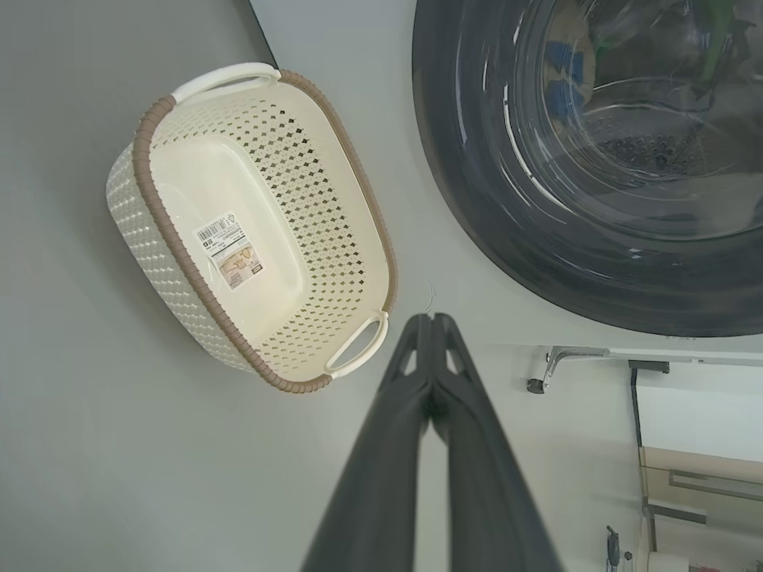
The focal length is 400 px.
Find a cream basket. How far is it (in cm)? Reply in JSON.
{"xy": [240, 201], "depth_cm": 48.5}
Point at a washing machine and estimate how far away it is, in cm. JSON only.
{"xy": [656, 150], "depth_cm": 39.8}
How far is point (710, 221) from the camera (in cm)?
39.0
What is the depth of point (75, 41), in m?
0.359
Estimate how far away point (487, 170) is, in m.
0.418
